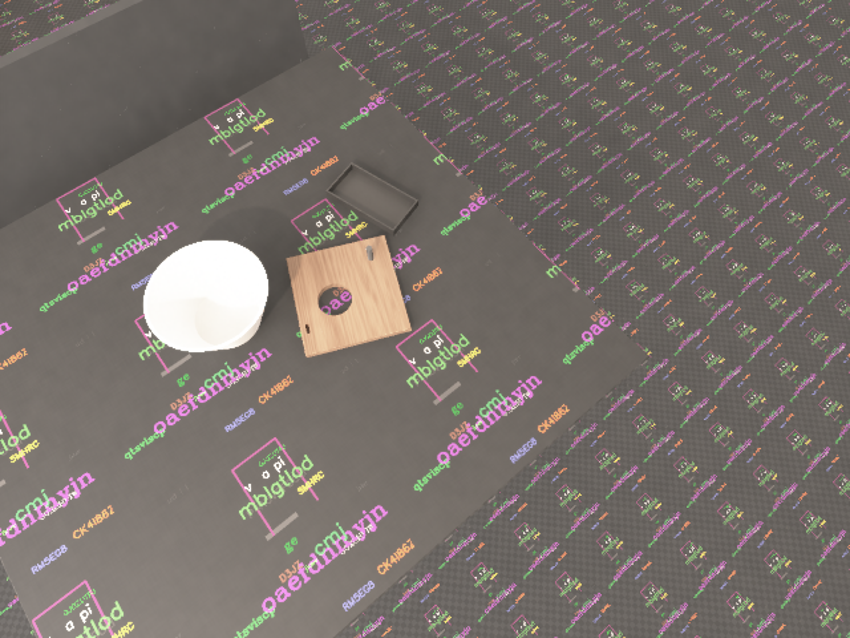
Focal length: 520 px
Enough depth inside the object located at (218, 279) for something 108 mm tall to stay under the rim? no
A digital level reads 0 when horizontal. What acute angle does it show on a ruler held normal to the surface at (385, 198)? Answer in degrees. 89
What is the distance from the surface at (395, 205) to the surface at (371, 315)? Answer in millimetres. 174
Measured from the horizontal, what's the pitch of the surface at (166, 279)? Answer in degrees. 69
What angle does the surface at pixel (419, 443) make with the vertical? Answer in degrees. 90
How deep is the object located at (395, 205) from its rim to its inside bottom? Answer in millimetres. 10
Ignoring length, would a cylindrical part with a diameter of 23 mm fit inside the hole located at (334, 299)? yes
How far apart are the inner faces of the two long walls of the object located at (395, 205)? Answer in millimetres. 55
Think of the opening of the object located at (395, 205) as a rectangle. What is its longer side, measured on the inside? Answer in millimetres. 112
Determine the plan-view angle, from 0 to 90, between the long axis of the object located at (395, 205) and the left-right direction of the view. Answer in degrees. 34
